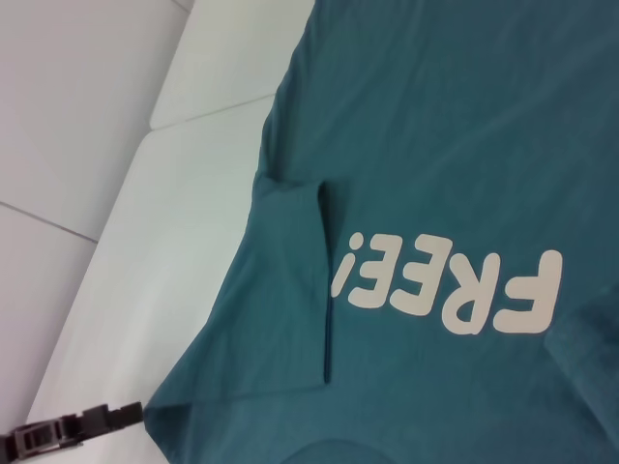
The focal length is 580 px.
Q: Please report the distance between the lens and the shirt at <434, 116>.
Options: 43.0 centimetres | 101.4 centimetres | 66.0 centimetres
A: 43.0 centimetres
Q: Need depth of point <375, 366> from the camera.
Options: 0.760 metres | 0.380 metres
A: 0.380 metres
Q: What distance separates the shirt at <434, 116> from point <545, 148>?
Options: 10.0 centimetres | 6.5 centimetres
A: 10.0 centimetres
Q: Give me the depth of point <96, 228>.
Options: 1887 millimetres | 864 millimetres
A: 864 millimetres
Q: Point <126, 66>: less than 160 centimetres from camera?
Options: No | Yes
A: Yes
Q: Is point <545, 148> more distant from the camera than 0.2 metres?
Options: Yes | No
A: Yes
